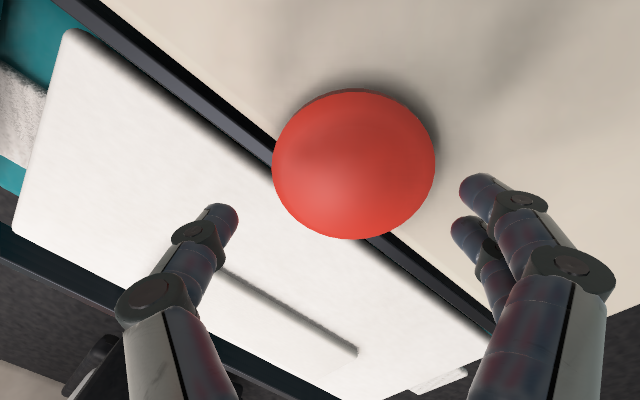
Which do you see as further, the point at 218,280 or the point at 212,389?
the point at 218,280

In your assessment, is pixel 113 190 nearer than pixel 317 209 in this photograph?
No

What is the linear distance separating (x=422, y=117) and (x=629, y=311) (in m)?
1.90

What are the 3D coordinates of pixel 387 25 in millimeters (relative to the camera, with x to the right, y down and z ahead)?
(31, -79, 127)

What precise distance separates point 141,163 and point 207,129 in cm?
15.5

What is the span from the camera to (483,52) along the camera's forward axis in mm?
129

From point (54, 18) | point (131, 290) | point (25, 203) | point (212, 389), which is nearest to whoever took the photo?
point (212, 389)

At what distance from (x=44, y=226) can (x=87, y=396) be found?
3.536 ft

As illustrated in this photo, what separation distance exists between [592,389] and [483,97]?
0.13m

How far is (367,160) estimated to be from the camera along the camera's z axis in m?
0.14

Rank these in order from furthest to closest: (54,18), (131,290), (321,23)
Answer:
(54,18) > (321,23) > (131,290)

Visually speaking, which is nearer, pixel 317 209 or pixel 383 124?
pixel 383 124

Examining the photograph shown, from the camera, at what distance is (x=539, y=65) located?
0.427 feet

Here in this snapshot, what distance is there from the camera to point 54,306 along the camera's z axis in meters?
1.64

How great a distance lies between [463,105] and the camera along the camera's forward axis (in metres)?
0.14

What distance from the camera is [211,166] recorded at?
1.731 feet

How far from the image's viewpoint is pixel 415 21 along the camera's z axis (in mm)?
125

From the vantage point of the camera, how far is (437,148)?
15.4 centimetres

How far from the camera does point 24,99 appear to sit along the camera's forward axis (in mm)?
529

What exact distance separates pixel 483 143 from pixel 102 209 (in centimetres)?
71.8

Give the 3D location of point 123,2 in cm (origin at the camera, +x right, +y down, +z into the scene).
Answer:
(-9.1, -9.1, 13.0)

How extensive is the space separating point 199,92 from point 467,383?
7.025 feet

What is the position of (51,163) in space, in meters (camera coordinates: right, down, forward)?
(-0.529, -0.072, 0.551)
